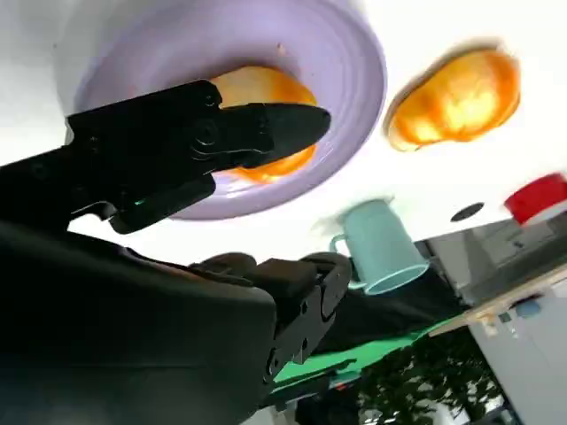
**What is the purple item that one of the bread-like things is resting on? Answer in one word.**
Plate

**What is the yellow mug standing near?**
The mug is light teal, not yellow.

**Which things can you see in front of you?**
I can see a purple plate, two orange-brown bread-like items, a mug, a red object at the edge, some greenery and a black gripper.

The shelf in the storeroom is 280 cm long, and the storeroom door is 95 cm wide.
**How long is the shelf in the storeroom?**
The shelf in the storeroom is 280 cm long.

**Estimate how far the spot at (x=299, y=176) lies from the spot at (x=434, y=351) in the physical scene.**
Approximately 4.409 metres

